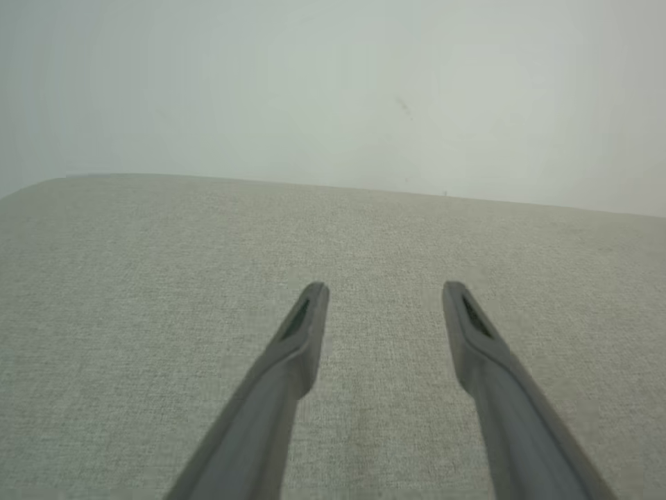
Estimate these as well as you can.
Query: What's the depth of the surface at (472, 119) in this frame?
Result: It's 560 millimetres away.
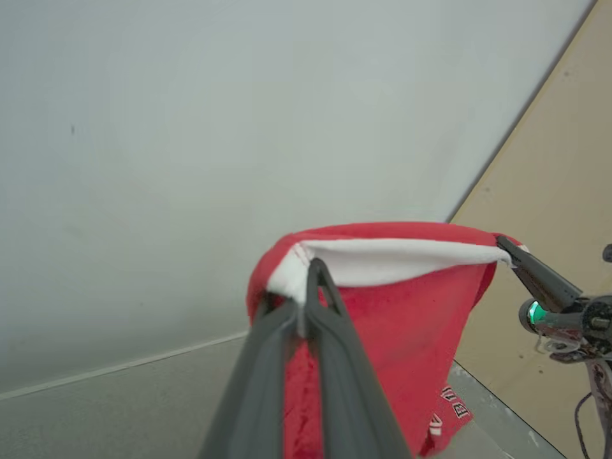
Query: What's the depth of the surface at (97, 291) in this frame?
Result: It's 444 millimetres away.
